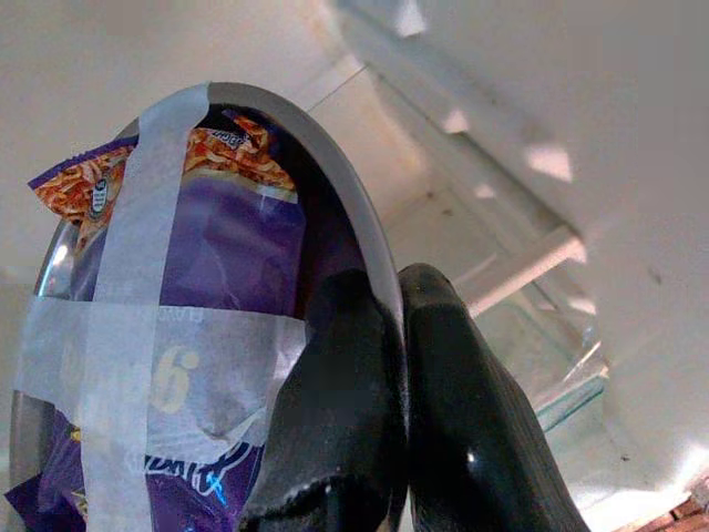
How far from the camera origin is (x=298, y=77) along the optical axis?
12.58 inches

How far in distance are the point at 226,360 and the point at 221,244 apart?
0.027 metres

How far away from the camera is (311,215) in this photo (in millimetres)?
119

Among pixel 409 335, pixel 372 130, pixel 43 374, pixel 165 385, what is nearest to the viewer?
pixel 409 335

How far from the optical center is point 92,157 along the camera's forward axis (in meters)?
0.135

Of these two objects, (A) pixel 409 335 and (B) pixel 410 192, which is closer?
(A) pixel 409 335

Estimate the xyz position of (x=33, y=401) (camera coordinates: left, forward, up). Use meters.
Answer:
(0.117, 0.163, -0.051)

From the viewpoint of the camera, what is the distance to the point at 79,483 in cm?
11.6

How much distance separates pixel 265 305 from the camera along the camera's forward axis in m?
0.106

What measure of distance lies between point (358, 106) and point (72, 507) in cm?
30.6

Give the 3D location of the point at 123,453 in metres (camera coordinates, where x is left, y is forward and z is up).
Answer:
(0.051, 0.099, -0.043)

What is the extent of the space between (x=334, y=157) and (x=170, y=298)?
0.162 feet

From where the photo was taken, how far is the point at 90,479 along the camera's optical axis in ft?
0.339

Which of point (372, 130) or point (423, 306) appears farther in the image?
point (372, 130)

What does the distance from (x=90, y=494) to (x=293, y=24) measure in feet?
0.933

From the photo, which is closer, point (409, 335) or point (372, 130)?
point (409, 335)

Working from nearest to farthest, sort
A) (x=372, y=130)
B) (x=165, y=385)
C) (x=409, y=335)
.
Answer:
(x=409, y=335)
(x=165, y=385)
(x=372, y=130)

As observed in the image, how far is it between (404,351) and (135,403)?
0.065m

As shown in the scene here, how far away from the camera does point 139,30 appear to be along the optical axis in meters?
0.267

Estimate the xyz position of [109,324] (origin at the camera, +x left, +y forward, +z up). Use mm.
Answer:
(59, 107, -15)

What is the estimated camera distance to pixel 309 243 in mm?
118

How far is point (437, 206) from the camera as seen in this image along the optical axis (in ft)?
1.465

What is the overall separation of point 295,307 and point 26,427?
0.127 metres
